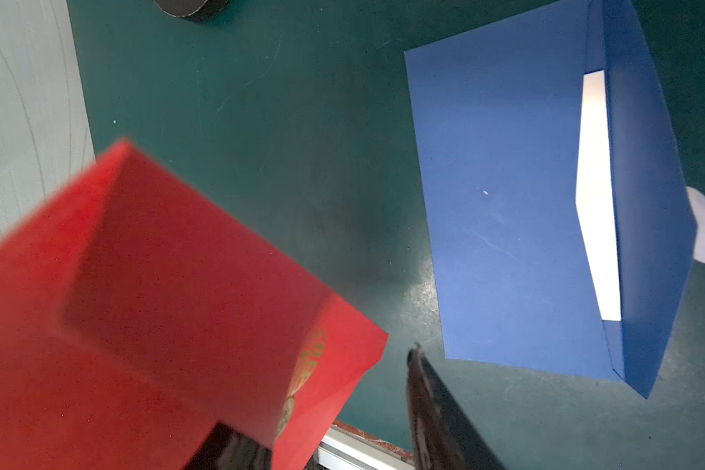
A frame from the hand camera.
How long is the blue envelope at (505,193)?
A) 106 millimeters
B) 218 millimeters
B
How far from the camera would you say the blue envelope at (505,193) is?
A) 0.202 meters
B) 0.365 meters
A
